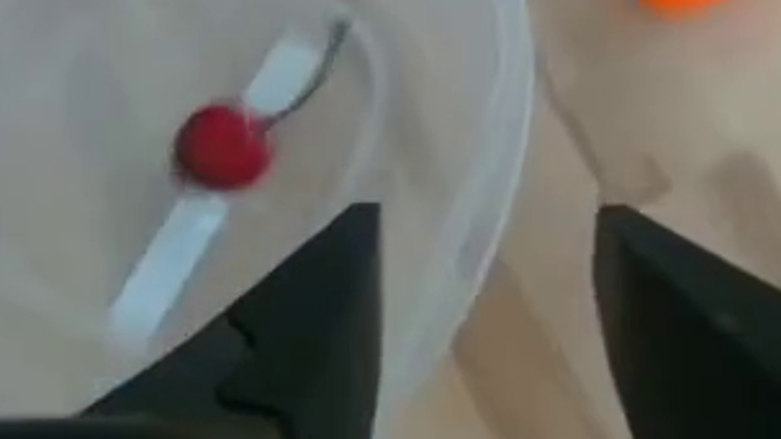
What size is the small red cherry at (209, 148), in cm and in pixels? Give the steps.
Actual size ≈ 2.4 cm
Edges: (175, 148), (271, 148)
Size in the image = 271 - 175 = 96 px
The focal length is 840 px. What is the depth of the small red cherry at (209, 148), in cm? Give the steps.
Depth = focal length * actual size / size in the image = 840 * 2.4 / 96 = 21.0 cm
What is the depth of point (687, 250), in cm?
8.9
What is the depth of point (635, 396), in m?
0.090
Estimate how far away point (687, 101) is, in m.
0.236
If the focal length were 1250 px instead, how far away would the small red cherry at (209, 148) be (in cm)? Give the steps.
Depth = focal length * actual size / size in the image = 1250 * 2.4 / 96 = 31.2 cm
